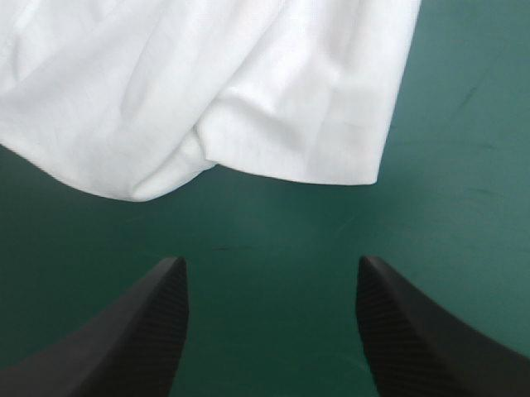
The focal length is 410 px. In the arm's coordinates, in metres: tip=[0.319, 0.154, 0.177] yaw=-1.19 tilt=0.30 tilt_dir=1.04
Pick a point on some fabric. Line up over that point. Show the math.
Fabric: pixel (127, 95)
Spot straight below the gripper: (300, 220)
Error right in the image: about -0.090 m
Error up in the image: about 0.063 m
Image right, in the arm's axes = (cos(yaw), sin(yaw)) = (cos(-1.19), sin(-1.19)) = (0.372, -0.928)
Image up, in the arm's axes = (-sin(yaw), cos(yaw)) = (0.928, 0.372)
Move = error right * image right + error up * image up = -0.090 * (0.372, -0.928) + 0.063 * (0.928, 0.372) = (0.025, 0.107) m
Target = tip + move = (0.319, 0.154) + (0.025, 0.107) = (0.344, 0.261) m
Length of the move = sqrt(0.025^2 + 0.107^2) = 0.110 m
Lined up to begin with (within 0.02 m)? 0.110 >= 0.02, so no
